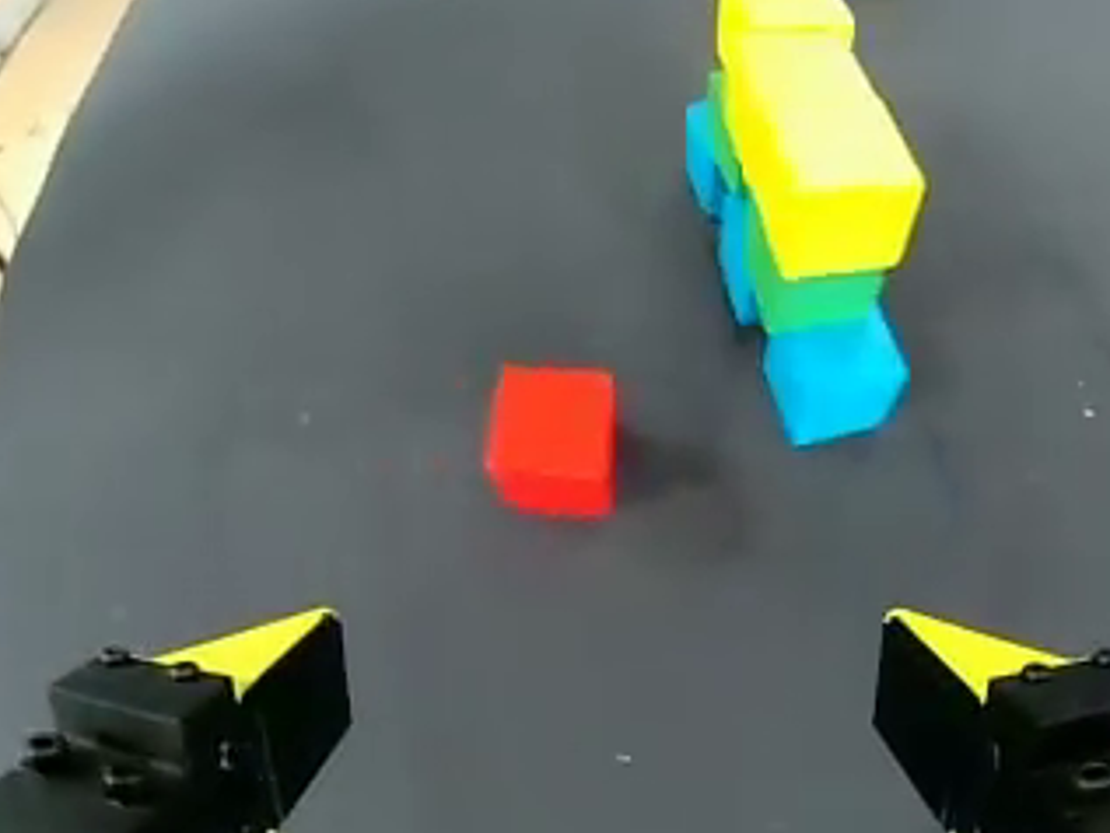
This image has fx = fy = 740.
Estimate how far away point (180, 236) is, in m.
0.270
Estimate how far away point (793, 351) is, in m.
0.193
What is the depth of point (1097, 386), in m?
0.213
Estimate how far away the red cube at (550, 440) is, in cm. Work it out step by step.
Physical size ≈ 3.2 cm
Edge pixels: (488, 438), (614, 444)
Apparent size = √((614 - 488)² + (444 - 438)²) = 126 px
Depth = focal length · physical size / apparent size = 740 · 3.2 / 126 = 18.8 cm
